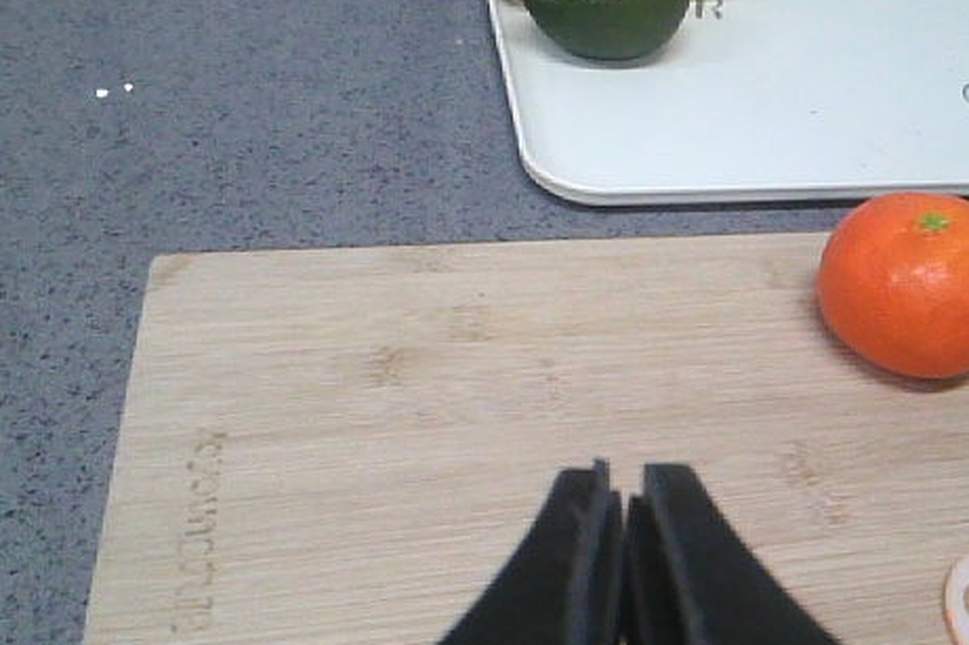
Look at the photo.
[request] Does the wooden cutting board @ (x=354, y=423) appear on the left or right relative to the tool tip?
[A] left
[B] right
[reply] A
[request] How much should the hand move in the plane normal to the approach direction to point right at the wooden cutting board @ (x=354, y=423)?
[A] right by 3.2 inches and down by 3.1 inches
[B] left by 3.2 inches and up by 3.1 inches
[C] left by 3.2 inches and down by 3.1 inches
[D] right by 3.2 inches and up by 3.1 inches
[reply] C
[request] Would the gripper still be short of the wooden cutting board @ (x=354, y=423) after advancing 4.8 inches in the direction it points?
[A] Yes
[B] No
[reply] A
